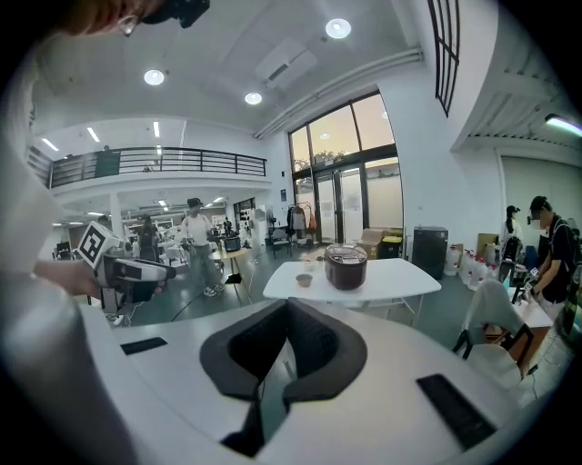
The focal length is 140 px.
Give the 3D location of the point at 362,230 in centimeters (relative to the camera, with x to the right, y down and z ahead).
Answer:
(195.2, 2.4, 347.4)

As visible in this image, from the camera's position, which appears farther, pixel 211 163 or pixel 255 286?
pixel 211 163

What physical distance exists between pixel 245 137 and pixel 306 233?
173.92 inches

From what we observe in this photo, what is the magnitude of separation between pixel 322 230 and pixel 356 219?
3.835ft

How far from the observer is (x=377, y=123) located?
2.627 m

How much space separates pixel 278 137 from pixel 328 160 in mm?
2316

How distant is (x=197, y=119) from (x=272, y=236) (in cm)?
456.5

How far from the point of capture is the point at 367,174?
3.170 metres

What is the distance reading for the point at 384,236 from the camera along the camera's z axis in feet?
9.291

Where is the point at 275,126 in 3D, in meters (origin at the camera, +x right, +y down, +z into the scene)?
(-0.548, -3.760, 4.342)

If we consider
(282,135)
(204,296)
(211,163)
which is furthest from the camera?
(282,135)

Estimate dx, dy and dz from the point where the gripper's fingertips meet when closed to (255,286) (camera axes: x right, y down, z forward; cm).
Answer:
(-60.3, 97.2, 221.5)

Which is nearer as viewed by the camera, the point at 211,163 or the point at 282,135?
the point at 211,163

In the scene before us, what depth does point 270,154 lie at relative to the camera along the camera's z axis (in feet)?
16.887

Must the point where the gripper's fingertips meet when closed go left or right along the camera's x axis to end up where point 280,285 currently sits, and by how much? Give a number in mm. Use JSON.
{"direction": "left", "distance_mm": 59}

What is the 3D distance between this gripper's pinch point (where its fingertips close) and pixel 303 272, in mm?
1033

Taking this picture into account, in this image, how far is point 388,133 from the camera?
251.6cm

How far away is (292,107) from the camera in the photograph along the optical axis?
346.5 centimetres

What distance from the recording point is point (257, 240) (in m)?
5.991

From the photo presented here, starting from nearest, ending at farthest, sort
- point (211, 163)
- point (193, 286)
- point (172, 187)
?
point (193, 286), point (172, 187), point (211, 163)

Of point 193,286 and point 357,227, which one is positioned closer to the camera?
point 193,286

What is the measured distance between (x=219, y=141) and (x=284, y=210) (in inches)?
133.66

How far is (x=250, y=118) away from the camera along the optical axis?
427.0cm

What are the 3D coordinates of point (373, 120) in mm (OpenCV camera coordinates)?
(2153, -2829, 2685)

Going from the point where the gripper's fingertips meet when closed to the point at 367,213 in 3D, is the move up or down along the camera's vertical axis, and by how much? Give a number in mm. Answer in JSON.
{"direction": "up", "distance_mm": 456}

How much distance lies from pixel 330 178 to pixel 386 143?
5.925 feet

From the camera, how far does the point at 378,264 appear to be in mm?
1066
